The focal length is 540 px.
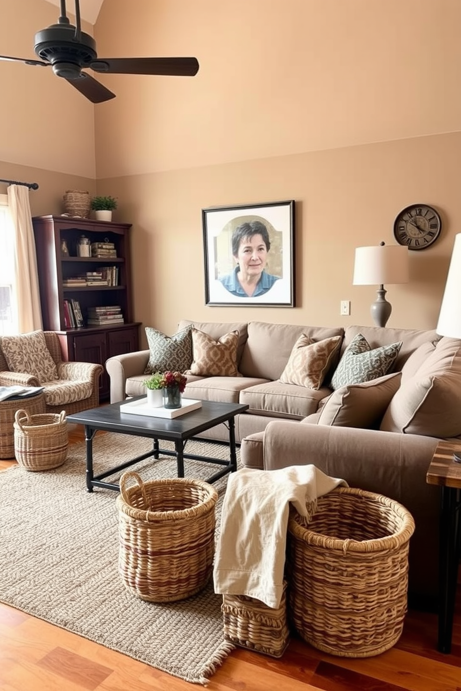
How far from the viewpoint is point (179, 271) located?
562 cm

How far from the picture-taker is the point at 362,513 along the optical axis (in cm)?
216

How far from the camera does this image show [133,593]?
89.7 inches

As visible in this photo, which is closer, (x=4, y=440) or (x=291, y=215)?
(x=4, y=440)

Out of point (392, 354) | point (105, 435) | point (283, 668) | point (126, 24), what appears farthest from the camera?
point (126, 24)

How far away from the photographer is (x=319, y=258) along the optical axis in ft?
15.9

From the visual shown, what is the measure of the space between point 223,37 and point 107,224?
2.07m

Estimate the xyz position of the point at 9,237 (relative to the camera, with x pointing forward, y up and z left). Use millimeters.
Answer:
(4957, 990, 2013)

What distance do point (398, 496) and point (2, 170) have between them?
14.7ft

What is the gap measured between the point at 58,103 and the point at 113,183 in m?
0.94

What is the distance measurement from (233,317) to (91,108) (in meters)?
2.80

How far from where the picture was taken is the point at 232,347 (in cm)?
462

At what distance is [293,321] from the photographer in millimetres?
5051

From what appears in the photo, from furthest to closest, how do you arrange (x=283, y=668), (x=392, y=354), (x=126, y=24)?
(x=126, y=24) > (x=392, y=354) > (x=283, y=668)

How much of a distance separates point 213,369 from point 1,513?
78.6 inches

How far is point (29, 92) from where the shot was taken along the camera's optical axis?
16.8ft

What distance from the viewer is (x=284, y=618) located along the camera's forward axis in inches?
76.1

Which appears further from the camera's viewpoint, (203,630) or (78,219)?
(78,219)

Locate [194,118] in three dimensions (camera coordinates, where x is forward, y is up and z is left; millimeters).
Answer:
(5293, 2213, 356)

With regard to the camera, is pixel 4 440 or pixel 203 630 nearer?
pixel 203 630

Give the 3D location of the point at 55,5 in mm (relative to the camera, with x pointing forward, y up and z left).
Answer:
(5289, 3311, 1709)

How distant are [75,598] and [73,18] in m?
5.49

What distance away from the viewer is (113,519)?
9.80ft
